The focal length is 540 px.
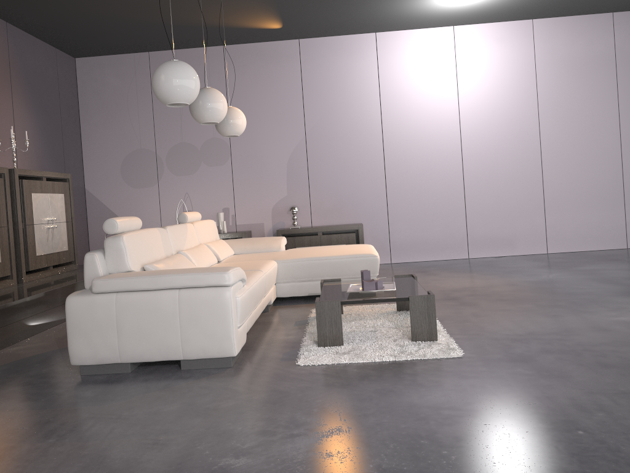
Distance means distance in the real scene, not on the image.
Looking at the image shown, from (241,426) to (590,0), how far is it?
6438 mm

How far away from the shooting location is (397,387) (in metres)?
2.49

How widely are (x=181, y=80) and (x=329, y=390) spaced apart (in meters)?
2.09

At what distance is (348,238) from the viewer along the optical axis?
6.70 metres

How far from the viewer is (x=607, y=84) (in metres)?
6.92

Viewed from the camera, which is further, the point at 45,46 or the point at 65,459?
the point at 45,46

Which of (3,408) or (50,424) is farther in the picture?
(3,408)

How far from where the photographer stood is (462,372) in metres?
2.63

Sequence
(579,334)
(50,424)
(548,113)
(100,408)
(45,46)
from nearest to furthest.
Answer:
(50,424)
(100,408)
(579,334)
(45,46)
(548,113)

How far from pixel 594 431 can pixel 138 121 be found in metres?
6.58

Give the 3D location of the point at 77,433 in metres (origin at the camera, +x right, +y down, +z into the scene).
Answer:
(-0.96, 0.91, 2.21)

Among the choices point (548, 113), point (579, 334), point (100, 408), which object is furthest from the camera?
point (548, 113)

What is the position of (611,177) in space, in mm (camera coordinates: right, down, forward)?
(3779, -405, 6937)

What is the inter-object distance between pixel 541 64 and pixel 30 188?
612cm

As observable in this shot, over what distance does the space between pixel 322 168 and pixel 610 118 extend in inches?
146

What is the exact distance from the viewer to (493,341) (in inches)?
123

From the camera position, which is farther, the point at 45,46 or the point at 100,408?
the point at 45,46

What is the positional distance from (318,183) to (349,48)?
1.80 meters

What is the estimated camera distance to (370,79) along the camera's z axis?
707 centimetres

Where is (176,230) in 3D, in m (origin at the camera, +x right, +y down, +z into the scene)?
(-1.07, 0.16, 4.22)

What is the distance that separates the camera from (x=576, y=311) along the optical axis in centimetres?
371

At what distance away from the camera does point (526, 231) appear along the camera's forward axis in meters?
7.00

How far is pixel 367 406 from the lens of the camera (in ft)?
7.49
